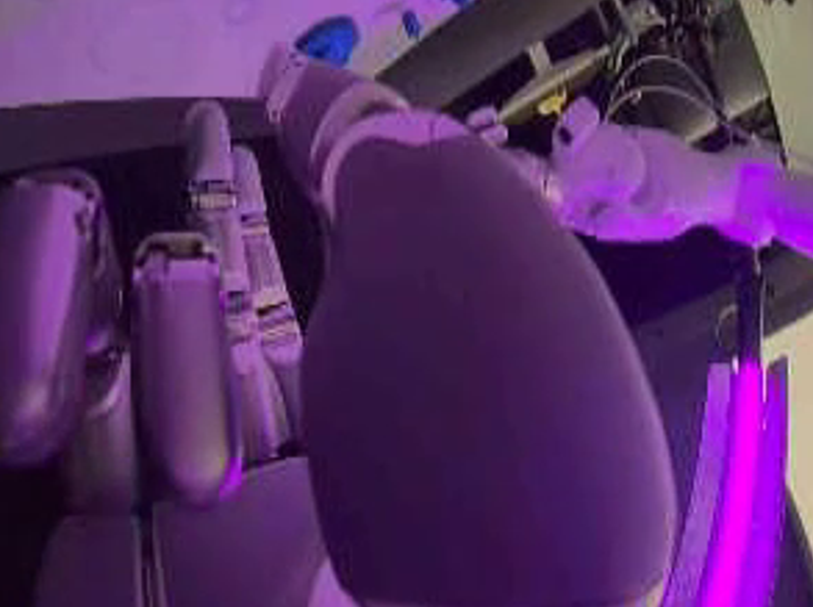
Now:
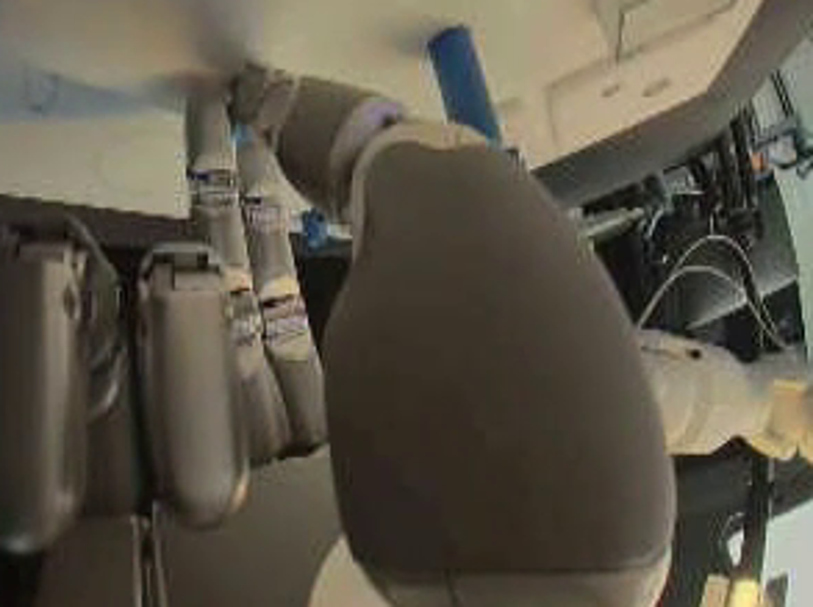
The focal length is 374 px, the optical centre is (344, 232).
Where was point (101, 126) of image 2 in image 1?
[99, 2]
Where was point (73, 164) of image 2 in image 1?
[75, 55]
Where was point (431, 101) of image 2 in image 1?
out of view
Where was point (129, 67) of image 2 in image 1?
out of view
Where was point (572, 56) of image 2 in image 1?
out of view
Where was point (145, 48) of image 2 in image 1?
out of view
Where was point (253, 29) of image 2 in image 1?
out of view
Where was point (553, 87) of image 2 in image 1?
out of view
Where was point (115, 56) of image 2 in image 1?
out of view
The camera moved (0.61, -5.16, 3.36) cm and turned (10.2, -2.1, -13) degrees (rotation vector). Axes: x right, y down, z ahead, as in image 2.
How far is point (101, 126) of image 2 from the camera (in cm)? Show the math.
In image 1: (99, 2)
Lens distortion: too large to triangulate
Depth by eye ≈ 13.3 cm
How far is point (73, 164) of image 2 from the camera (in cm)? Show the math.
In image 1: (75, 55)
Lens distortion: too large to triangulate
Depth by eye ≈ 15.1 cm
